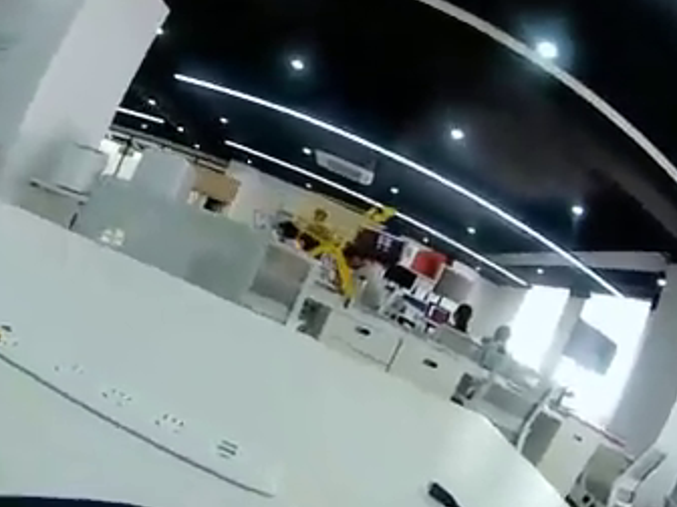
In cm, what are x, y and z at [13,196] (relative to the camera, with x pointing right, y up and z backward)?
(-210.5, 48.6, -222.5)

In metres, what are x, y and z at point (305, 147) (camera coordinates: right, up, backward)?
(-0.383, 1.352, -5.327)

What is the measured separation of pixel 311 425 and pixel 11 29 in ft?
10.721

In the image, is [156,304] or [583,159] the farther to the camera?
[583,159]

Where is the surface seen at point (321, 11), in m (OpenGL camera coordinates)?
(-0.041, 2.045, -3.169)

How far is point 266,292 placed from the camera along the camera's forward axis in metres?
2.185

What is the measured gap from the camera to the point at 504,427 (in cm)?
227.3

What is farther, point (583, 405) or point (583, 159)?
point (583, 405)

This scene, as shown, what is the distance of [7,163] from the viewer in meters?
2.057

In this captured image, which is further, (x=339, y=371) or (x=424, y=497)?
(x=339, y=371)

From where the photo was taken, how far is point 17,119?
205.6cm

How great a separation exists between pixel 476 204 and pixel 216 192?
3786mm

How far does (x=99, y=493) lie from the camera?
15.7 centimetres

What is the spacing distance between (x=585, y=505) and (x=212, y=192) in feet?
11.702

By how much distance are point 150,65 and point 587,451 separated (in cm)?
617.2

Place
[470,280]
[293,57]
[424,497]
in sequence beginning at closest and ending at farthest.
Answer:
[424,497] < [293,57] < [470,280]

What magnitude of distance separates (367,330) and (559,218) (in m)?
3.884

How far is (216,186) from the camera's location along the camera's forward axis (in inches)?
111.17

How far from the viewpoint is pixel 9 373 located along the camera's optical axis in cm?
21.0

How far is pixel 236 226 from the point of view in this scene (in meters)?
0.950

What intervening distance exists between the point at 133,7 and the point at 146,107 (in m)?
2.566

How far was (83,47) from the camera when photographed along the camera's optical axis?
91.60 inches

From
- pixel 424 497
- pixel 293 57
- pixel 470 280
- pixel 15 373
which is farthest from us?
pixel 470 280
